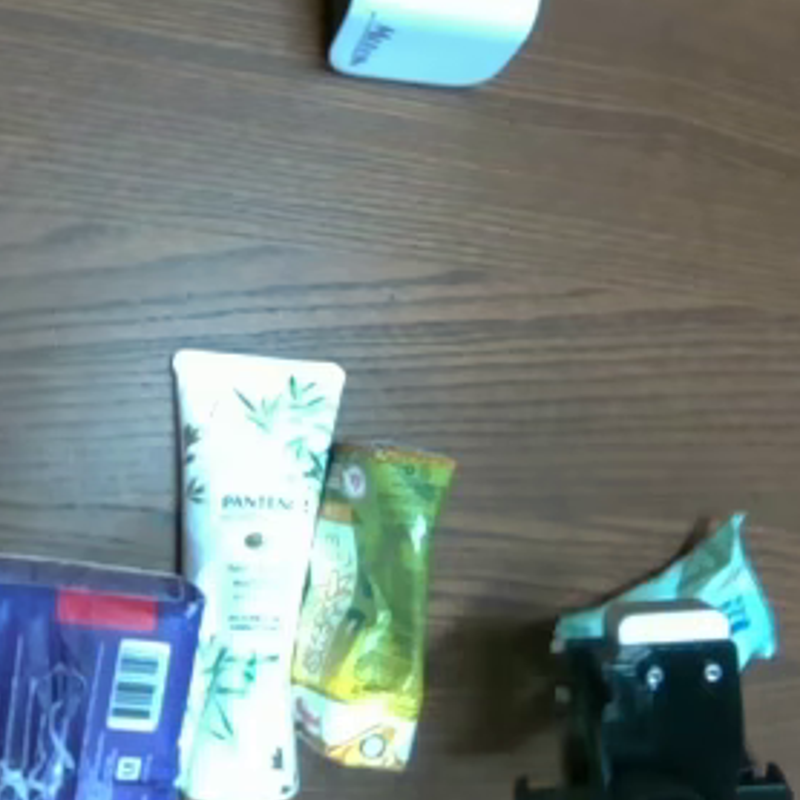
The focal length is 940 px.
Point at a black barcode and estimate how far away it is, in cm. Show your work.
Location: (142, 666)
Endpoints: (131, 730), (146, 639)
Span in the image = sqrt((146 - 131)**2 + (730 - 639)**2) = 92 px
Physical span ~ 3.4 cm
Distance = focal length * physical span / span in the image = 940 * 3.4 / 92 = 34.7 cm
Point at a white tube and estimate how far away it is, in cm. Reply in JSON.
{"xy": [257, 401], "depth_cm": 41.4}
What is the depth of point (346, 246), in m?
0.451
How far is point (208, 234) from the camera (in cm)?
43.1
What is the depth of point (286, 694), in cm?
38.0
